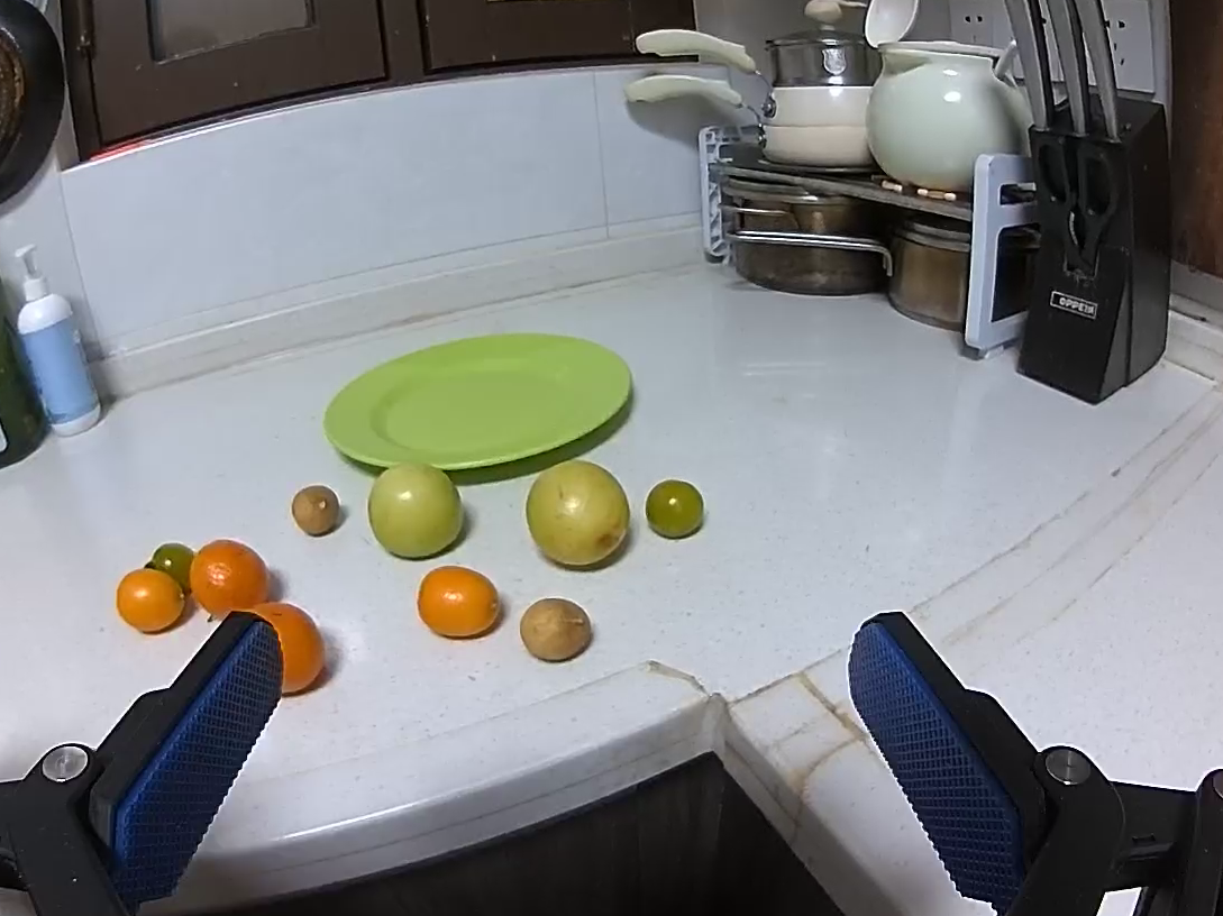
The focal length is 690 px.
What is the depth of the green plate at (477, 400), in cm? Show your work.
Actual span ~ 21.8 cm
Edge pixels: (323, 424), (630, 380)
Apparent span = sqrt((630 - 323)**2 + (424 - 380)**2) = 310 px
Distance = focal length * actual span / apparent span = 690 * 21.8 / 310 = 48.5 cm
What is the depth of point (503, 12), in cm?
71.0
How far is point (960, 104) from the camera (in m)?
0.45
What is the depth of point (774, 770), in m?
0.21
